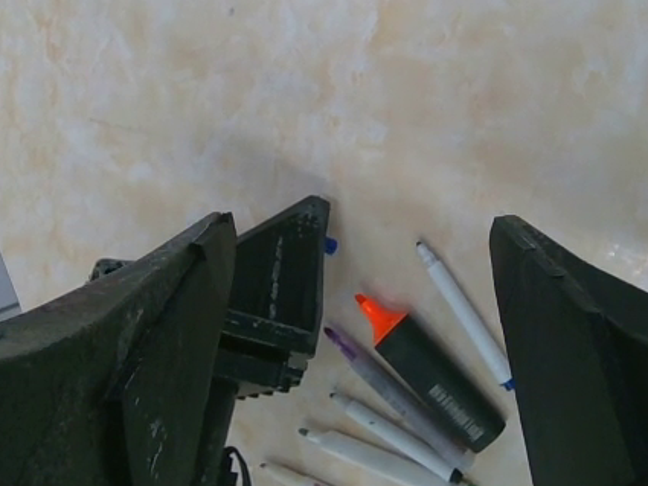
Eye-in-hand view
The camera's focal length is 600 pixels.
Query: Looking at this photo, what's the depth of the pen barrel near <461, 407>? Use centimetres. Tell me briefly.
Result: Maybe 29.7 centimetres.
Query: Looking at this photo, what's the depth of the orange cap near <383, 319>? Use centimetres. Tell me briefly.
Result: Maybe 31.5 centimetres.
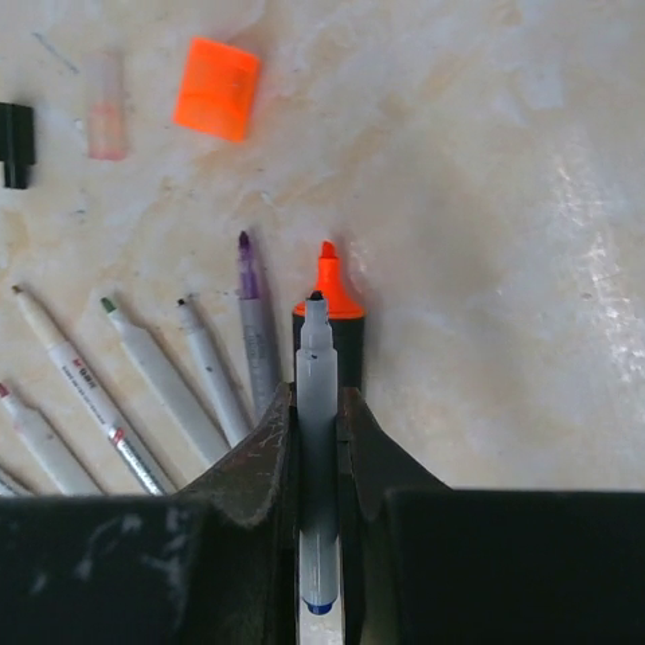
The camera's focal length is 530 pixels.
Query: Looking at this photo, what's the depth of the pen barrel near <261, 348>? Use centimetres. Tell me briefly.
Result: Maybe 20.9 centimetres.
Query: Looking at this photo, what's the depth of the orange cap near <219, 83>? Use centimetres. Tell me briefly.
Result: Maybe 18.6 centimetres.
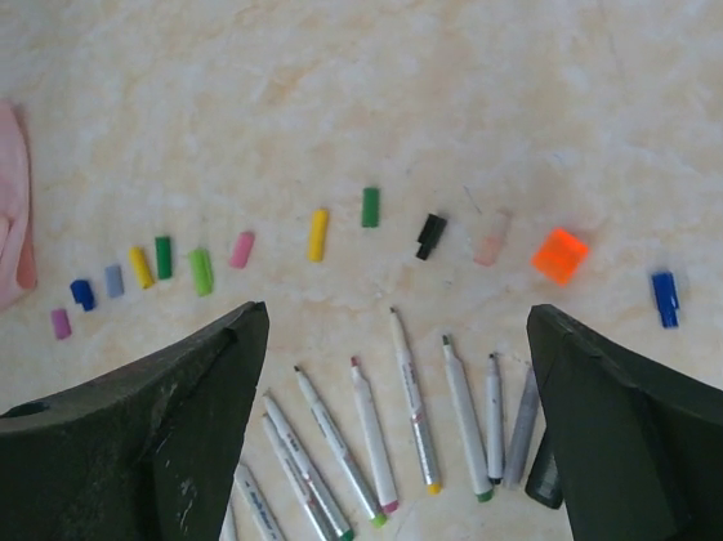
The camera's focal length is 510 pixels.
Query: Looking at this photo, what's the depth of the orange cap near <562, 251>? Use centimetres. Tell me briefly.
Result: Maybe 33.1 centimetres.
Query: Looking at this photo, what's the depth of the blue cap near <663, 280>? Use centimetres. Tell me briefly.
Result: Maybe 31.0 centimetres.
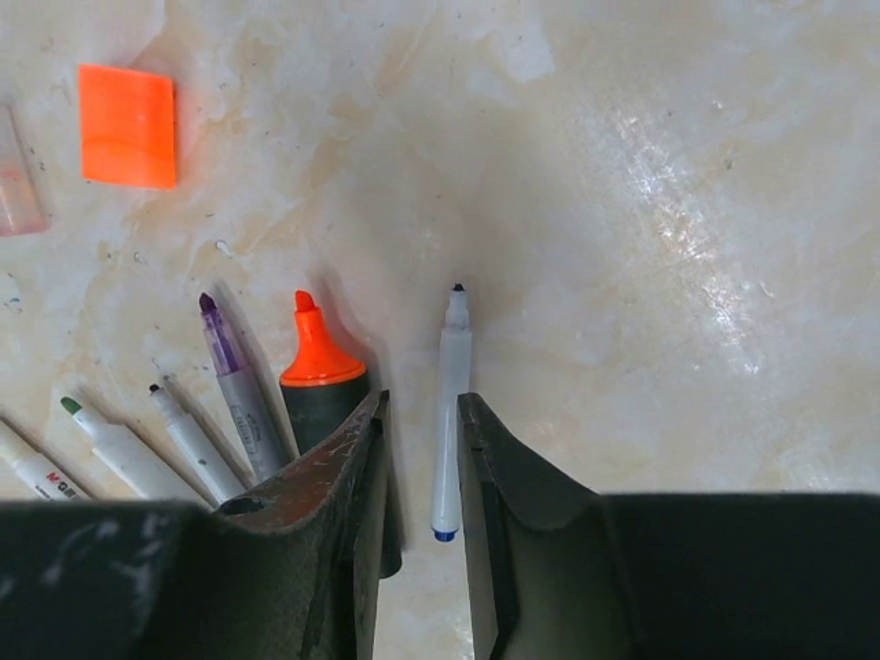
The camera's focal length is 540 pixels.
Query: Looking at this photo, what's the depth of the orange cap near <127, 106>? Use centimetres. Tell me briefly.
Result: Maybe 14.7 centimetres.
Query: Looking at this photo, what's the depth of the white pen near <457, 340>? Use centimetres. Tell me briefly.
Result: Maybe 16.2 centimetres.
